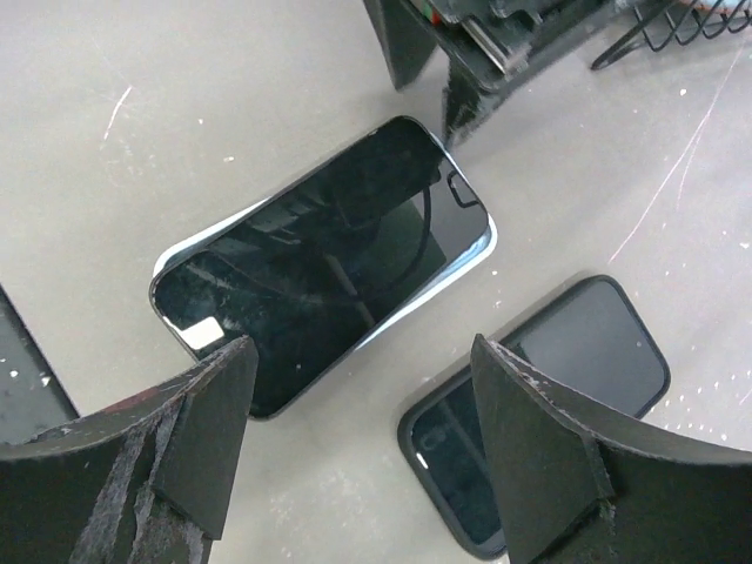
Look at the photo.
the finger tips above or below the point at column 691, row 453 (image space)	above
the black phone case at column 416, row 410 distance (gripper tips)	7.1cm
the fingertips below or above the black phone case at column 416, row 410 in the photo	above
